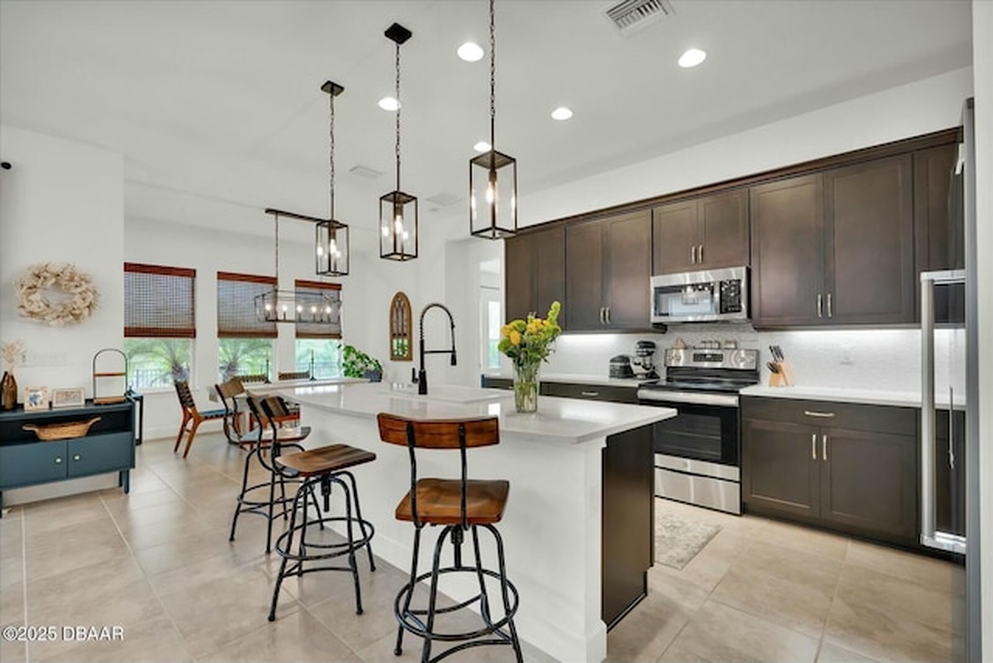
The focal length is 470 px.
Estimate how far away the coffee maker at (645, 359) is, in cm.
458.6
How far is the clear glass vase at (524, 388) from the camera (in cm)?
234.4
